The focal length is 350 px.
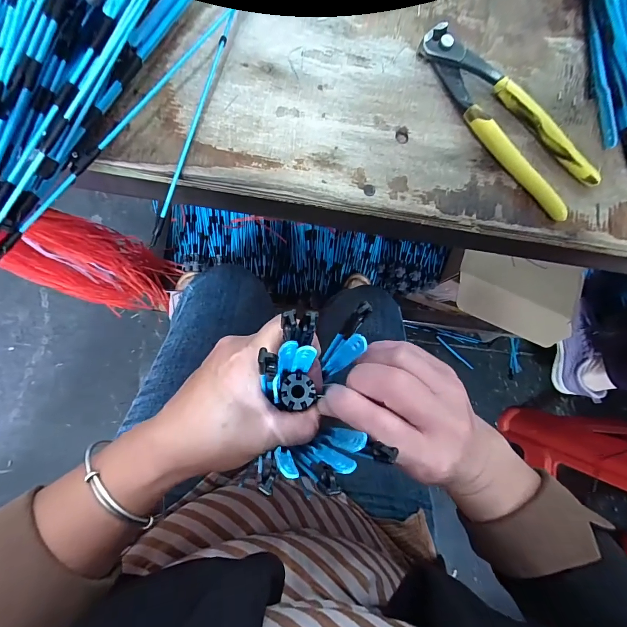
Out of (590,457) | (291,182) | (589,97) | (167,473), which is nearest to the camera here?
(167,473)

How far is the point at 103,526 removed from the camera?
0.623 feet

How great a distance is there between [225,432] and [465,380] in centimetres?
101.2

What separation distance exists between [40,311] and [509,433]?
1.345 m

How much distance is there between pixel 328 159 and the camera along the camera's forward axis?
0.244m

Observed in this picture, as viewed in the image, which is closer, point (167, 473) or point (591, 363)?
point (167, 473)

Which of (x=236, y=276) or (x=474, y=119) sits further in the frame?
(x=236, y=276)

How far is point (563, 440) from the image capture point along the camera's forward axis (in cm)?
86.6

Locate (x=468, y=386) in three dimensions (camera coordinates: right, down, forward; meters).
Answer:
(0.474, 0.225, 1.067)

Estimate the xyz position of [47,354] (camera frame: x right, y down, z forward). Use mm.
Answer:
(-710, 110, 931)

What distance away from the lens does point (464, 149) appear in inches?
10.32

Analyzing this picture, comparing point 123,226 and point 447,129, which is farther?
point 123,226

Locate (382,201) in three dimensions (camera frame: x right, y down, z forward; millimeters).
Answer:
(49, -79, 247)

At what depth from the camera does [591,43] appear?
0.946 ft

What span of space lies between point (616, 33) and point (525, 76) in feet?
0.257

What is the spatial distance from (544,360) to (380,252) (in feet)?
2.190

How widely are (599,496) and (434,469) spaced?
4.296 ft

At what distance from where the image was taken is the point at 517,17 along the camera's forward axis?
28.4 centimetres

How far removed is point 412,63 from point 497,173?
0.349ft

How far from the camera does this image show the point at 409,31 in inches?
10.55

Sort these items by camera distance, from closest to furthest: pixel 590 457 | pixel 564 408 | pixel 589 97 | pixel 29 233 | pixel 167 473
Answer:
1. pixel 167 473
2. pixel 589 97
3. pixel 29 233
4. pixel 590 457
5. pixel 564 408

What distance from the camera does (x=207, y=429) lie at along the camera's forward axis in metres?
0.193

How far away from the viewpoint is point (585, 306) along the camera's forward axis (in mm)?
903
